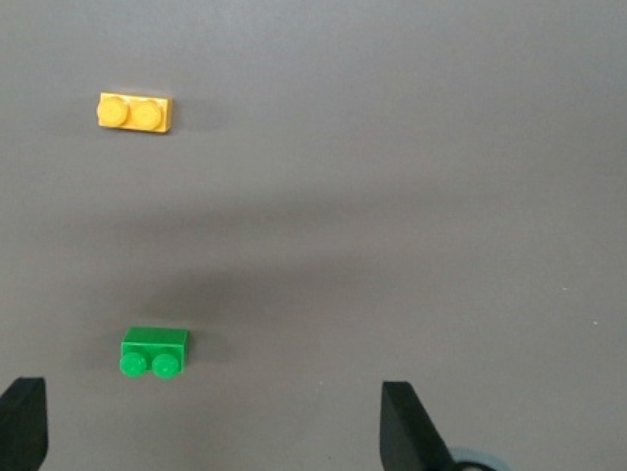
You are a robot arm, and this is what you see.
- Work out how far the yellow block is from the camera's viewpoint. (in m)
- 0.522 m
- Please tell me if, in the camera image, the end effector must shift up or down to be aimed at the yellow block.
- up
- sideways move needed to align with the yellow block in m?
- 0.112 m left
